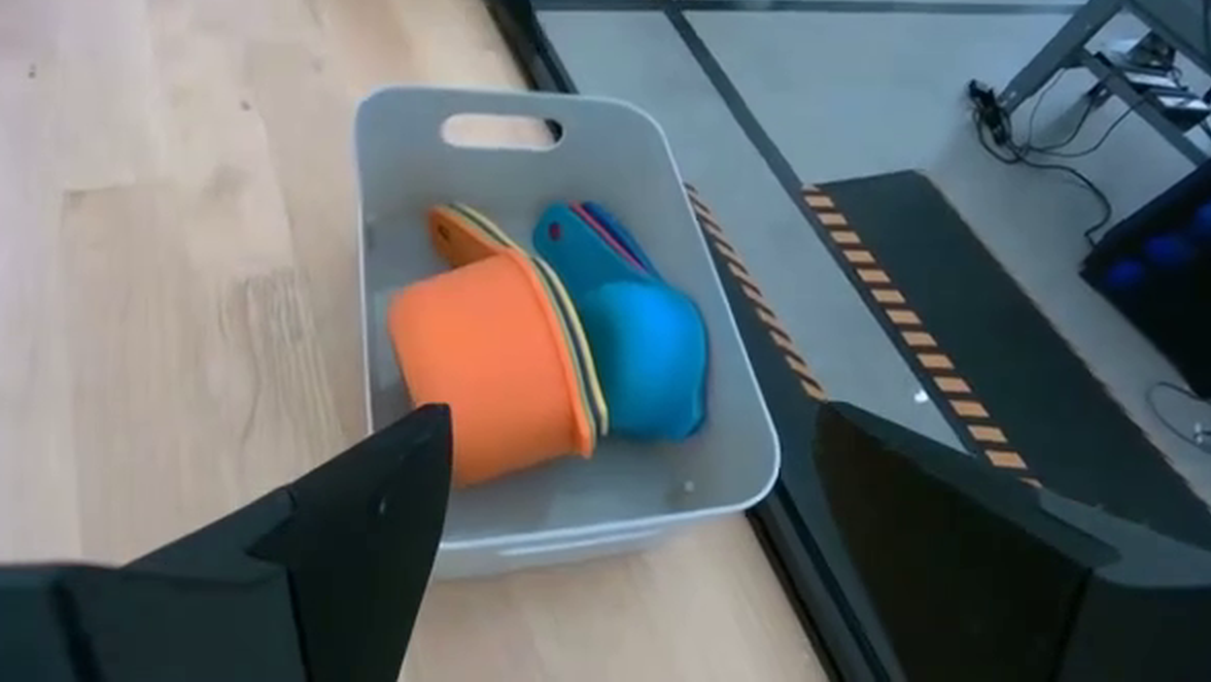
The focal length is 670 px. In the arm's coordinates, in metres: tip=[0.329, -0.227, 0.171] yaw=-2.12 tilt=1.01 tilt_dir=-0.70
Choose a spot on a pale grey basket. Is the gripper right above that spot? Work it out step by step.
Pale grey basket: at (571, 509)
Where the gripper would land: (479, 640)
Error right in the picture ≈ 0.035 m
Error up in the picture ≈ 0.052 m
Picture right, in the arm's axes = (cos(yaw), sin(yaw)) = (cos(-2.12), sin(-2.12)) = (-0.522, -0.853)
Picture up, in the arm's axes = (-sin(yaw), cos(yaw)) = (0.853, -0.522)
Move = error right × picture right + error up × picture up = 0.035 × (-0.522, -0.853) + 0.052 × (0.853, -0.522) = (0.026, -0.057) m
Target = tip + move = (0.329, -0.227) + (0.026, -0.057) = (0.355, -0.284) m
Length of the move = √(0.026² + (-0.057)²) = 0.063 m
Lined up (within 0.02 m)? 0.063 ≥ 0.02, so no
